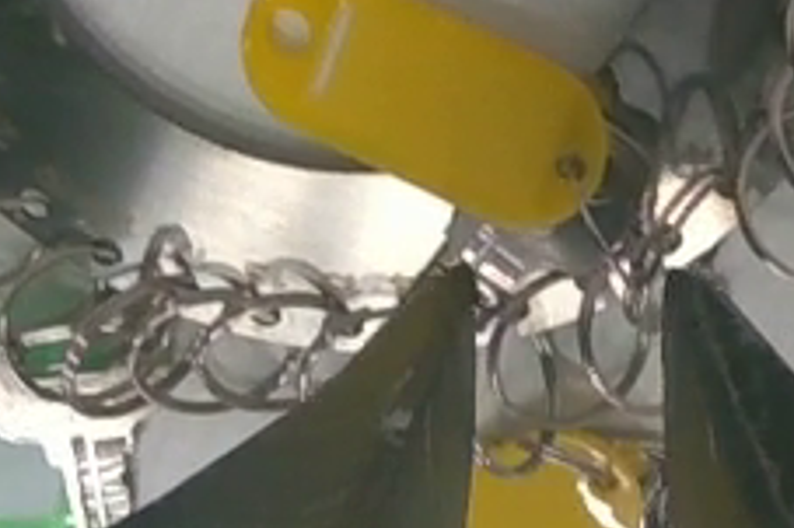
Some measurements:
Would you need to subtract from the yellow key @ [547, 526]'s x-coordinate to reach the centre's x? Yes.
Scanning sideways across the image, starting from which edge, right or left, would the yellow key @ [547, 526] turn up sooner? Right.
